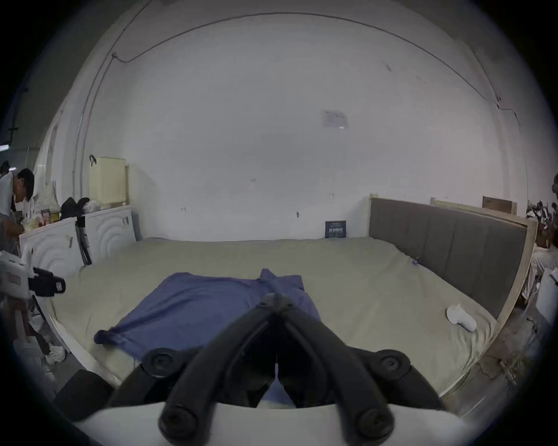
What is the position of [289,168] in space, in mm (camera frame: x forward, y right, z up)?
(1221, 76, 418)

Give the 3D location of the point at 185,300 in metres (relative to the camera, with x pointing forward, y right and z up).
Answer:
(0.483, -0.331, -0.274)

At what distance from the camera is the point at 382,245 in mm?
882

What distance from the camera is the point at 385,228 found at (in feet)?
3.11

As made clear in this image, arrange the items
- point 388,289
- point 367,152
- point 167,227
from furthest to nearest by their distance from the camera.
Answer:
point 167,227
point 367,152
point 388,289

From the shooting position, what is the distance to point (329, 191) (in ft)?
4.08

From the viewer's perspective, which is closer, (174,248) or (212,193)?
(174,248)

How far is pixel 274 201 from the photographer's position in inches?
49.93

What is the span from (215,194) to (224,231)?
0.31 m

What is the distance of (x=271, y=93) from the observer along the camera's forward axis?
110.1cm

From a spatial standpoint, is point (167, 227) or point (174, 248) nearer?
point (174, 248)

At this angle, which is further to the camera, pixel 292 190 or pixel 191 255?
pixel 292 190

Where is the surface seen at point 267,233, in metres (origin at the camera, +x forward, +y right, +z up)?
(1.311, -0.095, -0.076)

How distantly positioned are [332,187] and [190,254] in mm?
1129

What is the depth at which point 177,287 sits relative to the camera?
0.55 m

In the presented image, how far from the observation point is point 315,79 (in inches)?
41.54

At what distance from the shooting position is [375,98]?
41.66 inches

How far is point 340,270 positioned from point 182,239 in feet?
4.35

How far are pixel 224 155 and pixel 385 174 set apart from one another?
1356mm

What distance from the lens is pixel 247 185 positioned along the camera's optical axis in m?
1.25

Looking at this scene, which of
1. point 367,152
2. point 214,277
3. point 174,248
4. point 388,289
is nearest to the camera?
point 388,289

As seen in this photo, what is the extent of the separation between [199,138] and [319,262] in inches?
52.58

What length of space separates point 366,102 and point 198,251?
182.0 cm
